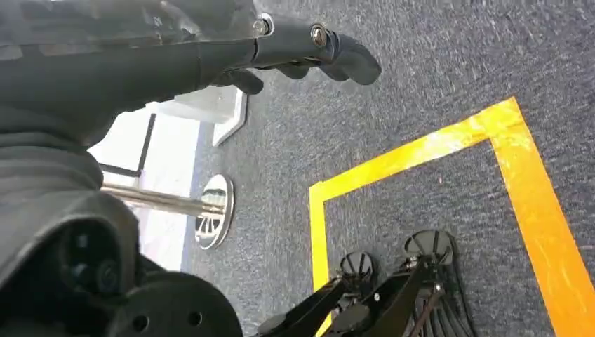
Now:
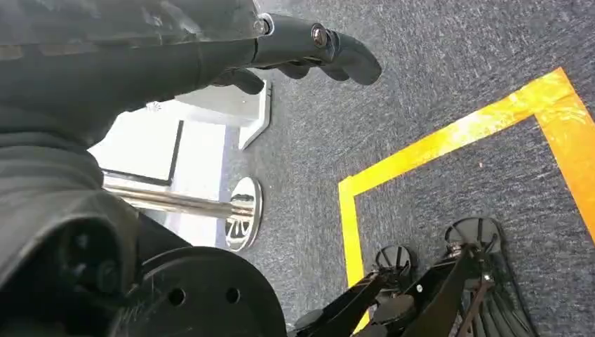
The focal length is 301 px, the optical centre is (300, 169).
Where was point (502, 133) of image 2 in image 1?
[460, 152]
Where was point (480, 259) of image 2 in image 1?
[433, 270]
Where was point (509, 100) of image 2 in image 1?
[469, 122]
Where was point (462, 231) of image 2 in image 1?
[420, 242]
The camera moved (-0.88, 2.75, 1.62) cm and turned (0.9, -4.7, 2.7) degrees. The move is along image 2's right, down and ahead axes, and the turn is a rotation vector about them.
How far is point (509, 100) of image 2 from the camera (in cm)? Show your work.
In image 1: (469, 122)
Lens distortion: small
Without the rotation = (469, 122) rotated by (-0.9, 4.7, -2.7) degrees = (500, 116)
Disparity in y = 116 - 100 = 16 px
Pixels from centre = 116 - 169 = -53 px
Depth = (focal length × move down - pixels from centre × move ahead) / disparity = (301 × 2.75 - (-53) × 1.62) / 16 = (827.75 - (-85.86)) / 16 = 913.61 / 16 = 57.1 cm
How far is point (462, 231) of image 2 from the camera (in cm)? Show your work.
In image 1: (420, 242)
Lens distortion: small
Without the rotation = (420, 242) rotated by (-0.9, 4.7, -2.7) degrees = (454, 243)
Disparity in y = 243 - 231 = 12 px
Pixels from centre = 243 - 169 = 74 px
Depth = (focal length × move down - pixels from centre × move ahead) / disparity = (301 × 2.75 - 74 × 1.62) / 12 = (827.75 - 119.88) / 12 = 707.87 / 12 = 59.0 cm
